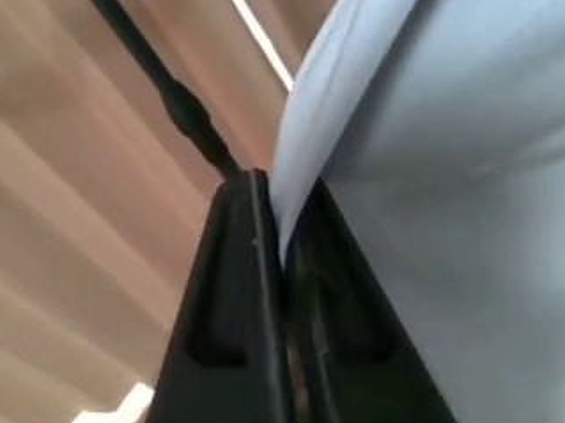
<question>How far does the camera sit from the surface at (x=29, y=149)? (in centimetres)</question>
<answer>Roughly 85.5 cm.</answer>
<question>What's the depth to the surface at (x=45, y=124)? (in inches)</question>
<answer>Around 32.9 in.</answer>
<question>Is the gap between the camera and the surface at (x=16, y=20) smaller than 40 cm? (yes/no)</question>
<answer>no</answer>
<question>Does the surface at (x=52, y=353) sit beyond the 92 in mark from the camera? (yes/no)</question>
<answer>no</answer>
